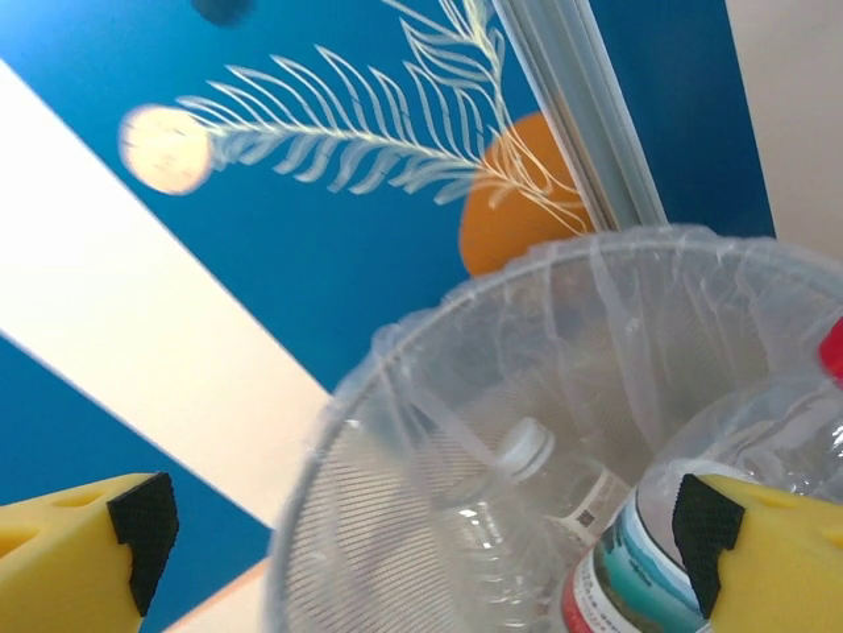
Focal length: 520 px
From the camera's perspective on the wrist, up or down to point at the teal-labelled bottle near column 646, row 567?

down

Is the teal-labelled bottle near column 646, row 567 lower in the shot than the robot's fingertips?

yes

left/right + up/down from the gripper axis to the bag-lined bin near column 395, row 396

1.7 centimetres left / 10.8 centimetres down

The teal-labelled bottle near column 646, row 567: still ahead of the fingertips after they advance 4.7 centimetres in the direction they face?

yes

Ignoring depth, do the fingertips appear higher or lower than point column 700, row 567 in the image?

higher

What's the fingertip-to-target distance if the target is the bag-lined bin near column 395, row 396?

21.4 centimetres

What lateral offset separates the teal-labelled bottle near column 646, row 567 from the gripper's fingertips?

8.4 centimetres right

